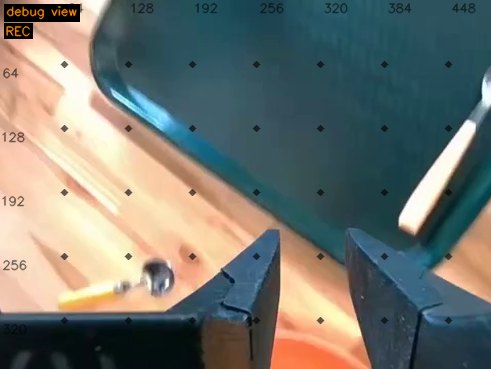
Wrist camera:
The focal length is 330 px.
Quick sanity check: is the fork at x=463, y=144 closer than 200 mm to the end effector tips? No.
